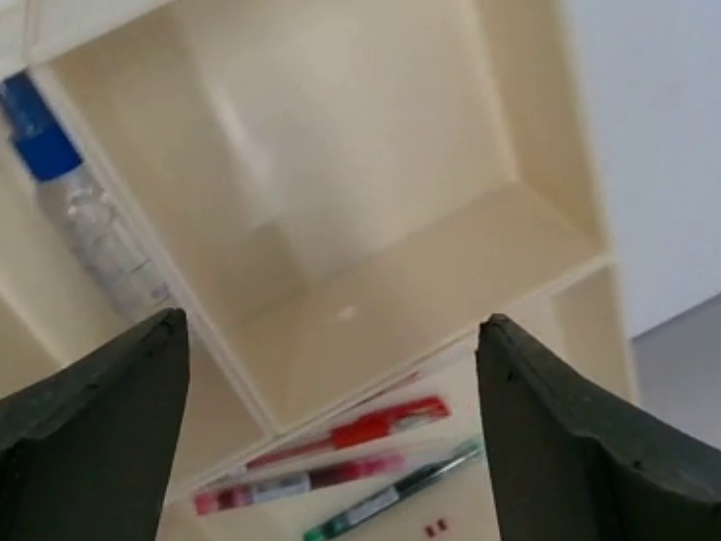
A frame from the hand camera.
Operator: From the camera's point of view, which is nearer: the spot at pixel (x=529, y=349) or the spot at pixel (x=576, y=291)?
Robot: The spot at pixel (x=529, y=349).
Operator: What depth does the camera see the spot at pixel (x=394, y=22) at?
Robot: Roughly 0.294m.
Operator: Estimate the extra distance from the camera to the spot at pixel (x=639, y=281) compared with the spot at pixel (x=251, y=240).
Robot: Roughly 0.104m.
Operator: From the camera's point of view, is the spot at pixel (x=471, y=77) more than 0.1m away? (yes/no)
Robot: Yes.
